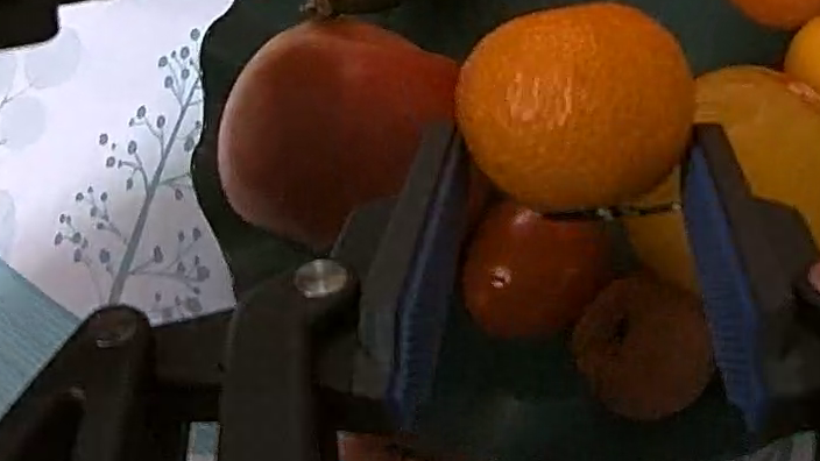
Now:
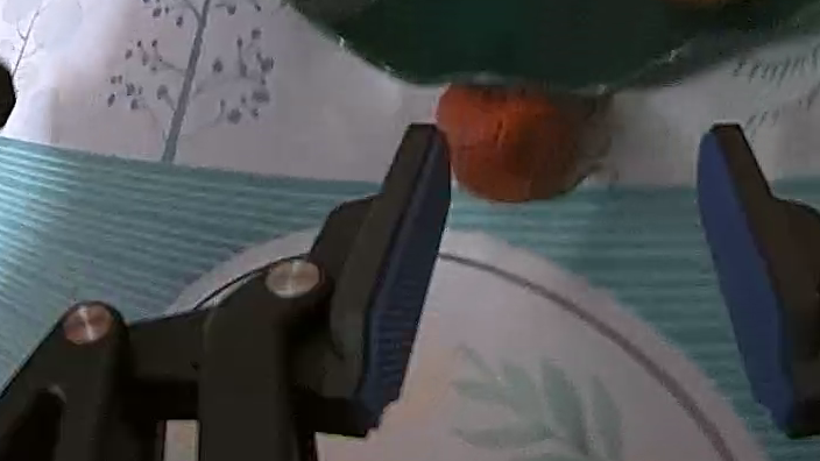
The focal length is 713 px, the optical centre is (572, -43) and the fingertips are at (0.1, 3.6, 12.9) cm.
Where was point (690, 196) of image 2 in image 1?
out of view
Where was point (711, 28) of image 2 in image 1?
[632, 442]
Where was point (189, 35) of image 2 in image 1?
[136, 203]
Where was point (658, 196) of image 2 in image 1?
out of view
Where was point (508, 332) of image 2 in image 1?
out of view
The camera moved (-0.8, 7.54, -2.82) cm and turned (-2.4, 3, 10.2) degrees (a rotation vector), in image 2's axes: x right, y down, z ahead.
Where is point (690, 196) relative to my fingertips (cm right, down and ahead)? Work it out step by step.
Match in image 1: out of view, so can't triangulate
Depth by eye ≈ 15.6 cm
Right of the camera ≈ 2.7 cm
Down from the camera ≈ 5.5 cm
Offset = (right, down, depth) - fingertips = (2.7, 5.5, 15.6) - (0.1, 3.6, 12.9) = (2.6, 1.9, 2.7) cm
Is that point where the fingertips would close? no
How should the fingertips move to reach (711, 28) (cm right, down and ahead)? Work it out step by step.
Match in image 1: (632, 442)
Lens distortion: too large to triangulate
Depth by eye ≈ 15.6 cm
Right of the camera = (x - centre x) * depth / focal length = (711 - 572) * 15.6 / 713 = 3.0 cm
Down from the camera = (y - centre y) * depth / focal length = (28 - (-43)) * 15.6 / 713 = 1.6 cm
Offset = (right, down, depth) - fingertips = (3.0, 1.6, 15.6) - (0.1, 3.6, 12.9) = (2.9, -2.0, 2.7) cm
Is that point where the fingertips would close? no
